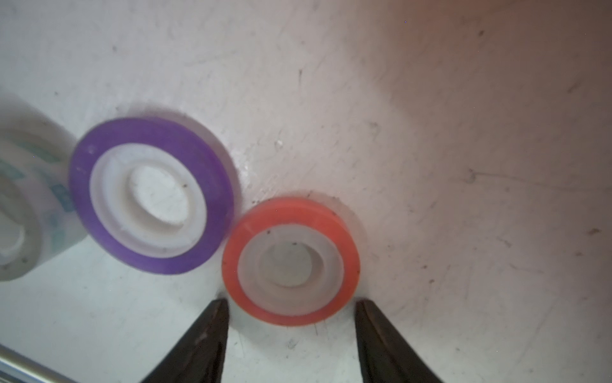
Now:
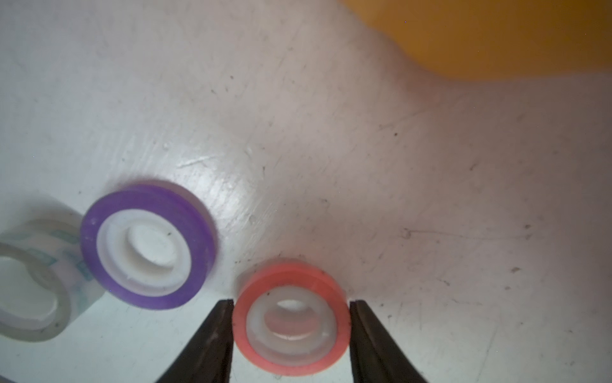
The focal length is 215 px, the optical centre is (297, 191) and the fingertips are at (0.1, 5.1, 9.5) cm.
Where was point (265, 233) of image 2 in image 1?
[294, 165]
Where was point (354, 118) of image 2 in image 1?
[429, 5]
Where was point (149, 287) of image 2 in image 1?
[148, 245]
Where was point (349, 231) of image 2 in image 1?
[400, 168]
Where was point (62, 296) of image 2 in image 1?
[30, 223]
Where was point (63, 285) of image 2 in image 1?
[31, 207]
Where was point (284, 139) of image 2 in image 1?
[331, 30]
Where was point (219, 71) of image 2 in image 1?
out of view
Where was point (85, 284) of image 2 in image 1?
[63, 216]
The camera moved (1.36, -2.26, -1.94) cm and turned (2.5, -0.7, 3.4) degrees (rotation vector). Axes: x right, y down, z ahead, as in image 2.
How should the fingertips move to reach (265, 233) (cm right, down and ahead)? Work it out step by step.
Match in image 1: (294, 165)
Lens distortion: small
With the camera's turn undone = (294, 165) rotated by (-2.5, 0.7, -3.4) degrees = (295, 175)
Parallax in y = 175 - 233 = -58 px
Pixels from centre = 175 - 191 = -16 px
Depth = (focal length * move down - pixels from centre * move ahead) / parallax = (215 * (-2.26) - (-16) * (-1.94)) / (-58) = (-485.9 - 31.04) / (-58) = -516.94 / (-58) = 8.9 cm
Right of the camera = (x - centre x) * depth / focal length = (265 - 297) * 8.9 / 215 = -1.3 cm
Down from the camera = (y - centre y) * depth / focal length = (233 - 191) * 8.9 / 215 = 1.7 cm
Offset = (right, down, depth) - fingertips = (-1.3, 1.7, 8.9) - (0.1, 5.1, 9.5) = (-1.4, -3.4, -0.6) cm
Is that point where the fingertips would close? no
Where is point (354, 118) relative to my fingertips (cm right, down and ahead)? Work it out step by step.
Match in image 1: (429, 5)
Lens distortion: small
With the camera's turn undone = (429, 5) rotated by (-2.5, 0.7, -3.4) degrees = (417, 12)
Parallax in y = 12 - 118 = -106 px
Pixels from centre = 12 - 191 = -179 px
Depth = (focal length * move down - pixels from centre * move ahead) / parallax = (215 * (-2.26) - (-179) * (-1.94)) / (-106) = (-485.9 - 347.26) / (-106) = -833.16 / (-106) = 7.9 cm
Right of the camera ≈ 2.1 cm
Down from the camera ≈ -2.5 cm
Offset = (right, down, depth) - fingertips = (2.1, -2.5, 7.9) - (0.1, 5.1, 9.5) = (2.0, -7.6, -1.6) cm
Is that point where the fingertips would close? no
